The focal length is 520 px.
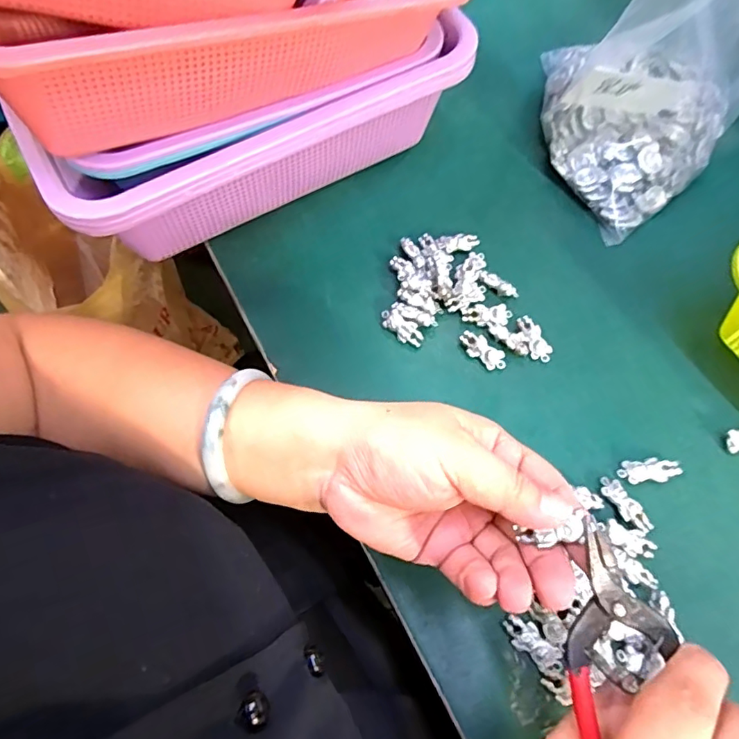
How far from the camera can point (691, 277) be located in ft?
1.266

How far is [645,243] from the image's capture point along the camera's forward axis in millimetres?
397

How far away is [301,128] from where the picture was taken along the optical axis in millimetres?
322

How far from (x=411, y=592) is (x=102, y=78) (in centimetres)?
32.1

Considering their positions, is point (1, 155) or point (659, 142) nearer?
point (659, 142)

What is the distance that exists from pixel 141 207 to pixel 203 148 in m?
0.054

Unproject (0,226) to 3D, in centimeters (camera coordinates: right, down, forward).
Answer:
(-52.9, -20.5, 72.2)

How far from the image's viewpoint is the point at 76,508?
17.8 centimetres

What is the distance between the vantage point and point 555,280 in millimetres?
384

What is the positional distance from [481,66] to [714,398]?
0.343 meters

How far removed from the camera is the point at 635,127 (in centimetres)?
41.0

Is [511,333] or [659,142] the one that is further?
[659,142]

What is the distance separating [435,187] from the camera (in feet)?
1.361

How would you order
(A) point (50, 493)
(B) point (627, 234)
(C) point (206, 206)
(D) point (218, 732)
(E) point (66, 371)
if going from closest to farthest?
1. (D) point (218, 732)
2. (A) point (50, 493)
3. (E) point (66, 371)
4. (C) point (206, 206)
5. (B) point (627, 234)

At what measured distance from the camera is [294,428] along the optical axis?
0.238m

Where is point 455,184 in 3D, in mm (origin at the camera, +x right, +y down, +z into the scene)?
(68, -147, 417)

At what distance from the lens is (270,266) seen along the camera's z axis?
1.250ft

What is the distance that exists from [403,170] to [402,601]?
1.053 ft

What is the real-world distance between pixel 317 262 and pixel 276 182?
0.204 ft

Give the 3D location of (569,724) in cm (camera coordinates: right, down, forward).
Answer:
(8.2, 14.6, 21.8)

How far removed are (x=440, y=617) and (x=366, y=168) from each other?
1.084ft

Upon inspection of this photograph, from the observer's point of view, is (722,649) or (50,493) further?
(722,649)

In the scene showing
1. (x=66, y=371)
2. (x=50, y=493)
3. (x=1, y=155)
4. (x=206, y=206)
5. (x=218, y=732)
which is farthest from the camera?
(x=1, y=155)
